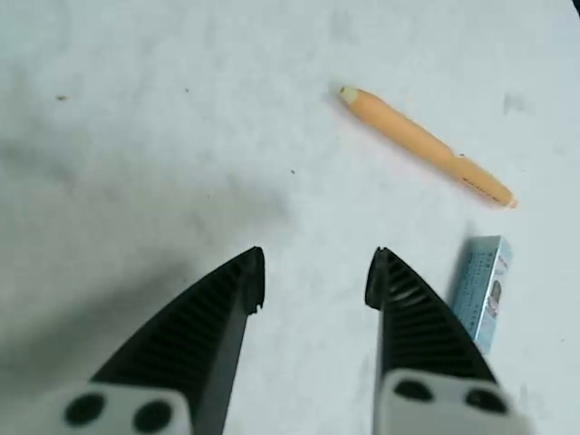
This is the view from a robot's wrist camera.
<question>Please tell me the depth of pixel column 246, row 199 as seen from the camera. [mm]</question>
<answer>About 155 mm.</answer>
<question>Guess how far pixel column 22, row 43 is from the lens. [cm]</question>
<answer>About 11.4 cm.</answer>
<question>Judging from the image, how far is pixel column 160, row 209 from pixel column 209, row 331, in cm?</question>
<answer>About 5.3 cm.</answer>
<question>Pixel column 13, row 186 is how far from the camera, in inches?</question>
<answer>About 4.4 in.</answer>
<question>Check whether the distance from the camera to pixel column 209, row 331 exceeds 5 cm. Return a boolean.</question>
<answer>True</answer>
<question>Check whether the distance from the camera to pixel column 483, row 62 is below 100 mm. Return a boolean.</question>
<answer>False</answer>
